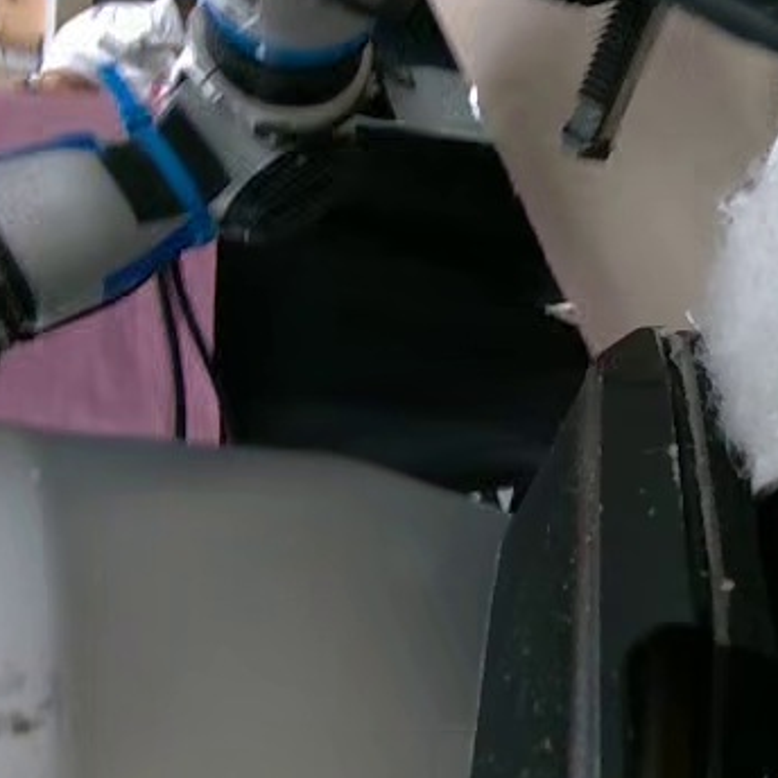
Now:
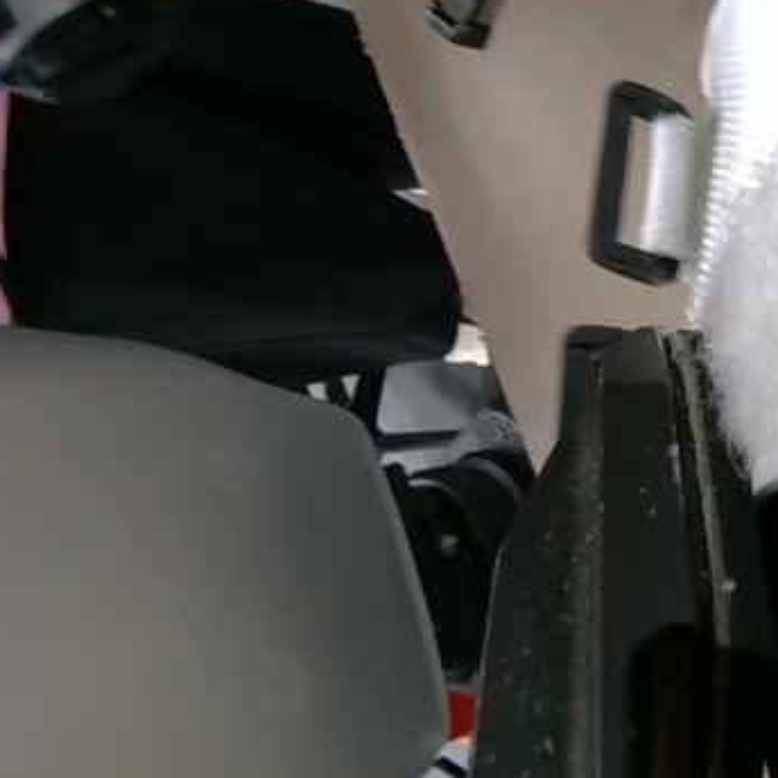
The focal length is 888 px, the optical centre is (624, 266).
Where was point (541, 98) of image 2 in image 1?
[665, 209]
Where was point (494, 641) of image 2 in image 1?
on the gripper
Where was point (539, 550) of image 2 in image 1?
on the gripper
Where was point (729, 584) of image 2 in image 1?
on the gripper
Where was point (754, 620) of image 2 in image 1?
on the gripper
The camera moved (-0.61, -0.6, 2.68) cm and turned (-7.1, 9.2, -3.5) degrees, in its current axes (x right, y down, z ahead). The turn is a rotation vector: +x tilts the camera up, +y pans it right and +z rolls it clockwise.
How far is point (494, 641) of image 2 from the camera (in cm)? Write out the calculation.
Match in image 1: it moves with the camera, so can't triangulate
Estimated depth ≈ 5.9 cm
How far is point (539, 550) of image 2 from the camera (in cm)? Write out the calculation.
Match in image 1: it moves with the camera, so can't triangulate
Estimated depth ≈ 6.2 cm
